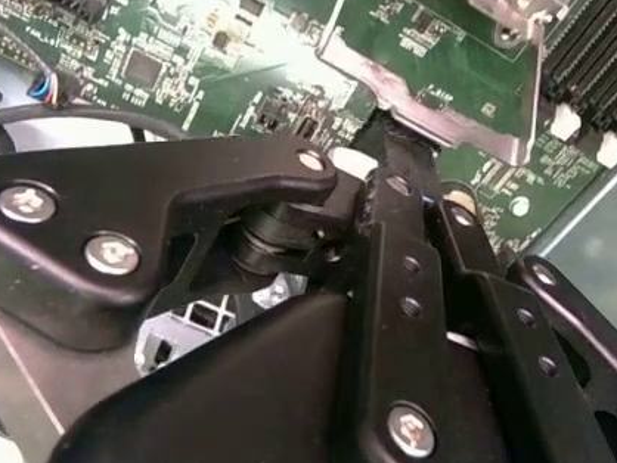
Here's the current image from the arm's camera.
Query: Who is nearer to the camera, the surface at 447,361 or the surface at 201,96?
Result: The surface at 447,361.
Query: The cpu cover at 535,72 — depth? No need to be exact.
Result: 19 centimetres.
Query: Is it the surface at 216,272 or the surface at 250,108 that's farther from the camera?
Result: The surface at 250,108.
